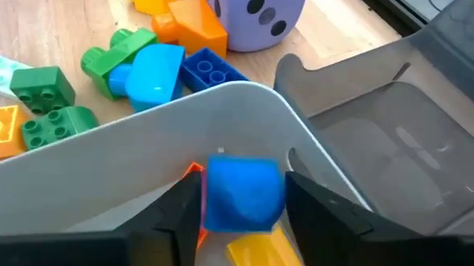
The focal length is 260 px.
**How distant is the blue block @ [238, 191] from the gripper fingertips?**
1.5 cm.

